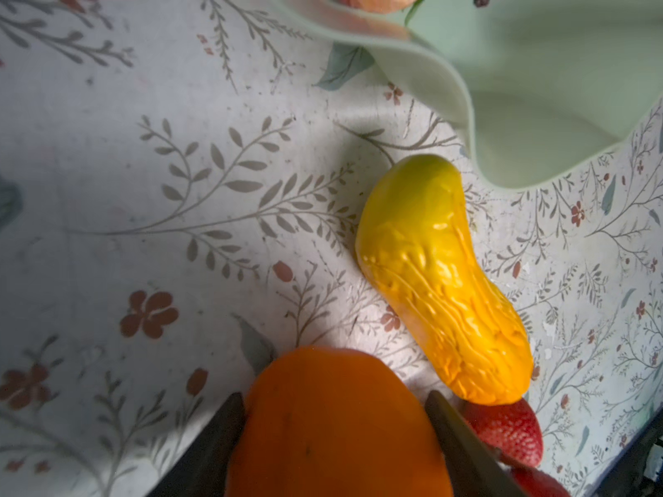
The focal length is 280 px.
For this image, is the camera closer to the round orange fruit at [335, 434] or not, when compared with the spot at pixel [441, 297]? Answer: Yes.
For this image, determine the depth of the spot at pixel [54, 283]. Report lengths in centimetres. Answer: 8.4cm.
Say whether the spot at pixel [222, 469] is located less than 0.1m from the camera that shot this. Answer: Yes.
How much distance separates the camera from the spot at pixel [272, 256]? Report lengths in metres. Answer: 0.112m.
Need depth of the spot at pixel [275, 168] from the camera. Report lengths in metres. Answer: 0.110m.
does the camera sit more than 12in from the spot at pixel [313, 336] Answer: No.
